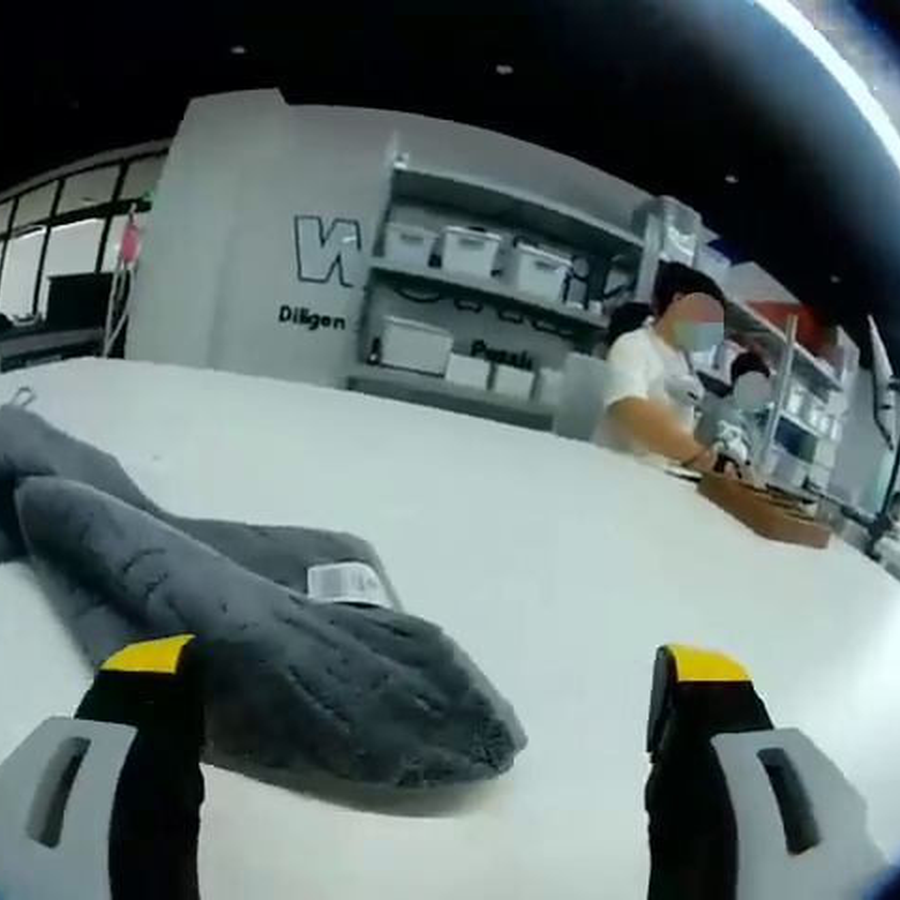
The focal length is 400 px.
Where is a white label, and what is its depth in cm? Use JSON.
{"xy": [342, 582], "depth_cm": 22.6}
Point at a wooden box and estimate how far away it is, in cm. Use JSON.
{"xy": [724, 488], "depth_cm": 66.9}
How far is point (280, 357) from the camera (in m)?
2.456
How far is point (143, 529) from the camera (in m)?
0.145
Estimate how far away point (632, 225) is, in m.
2.089
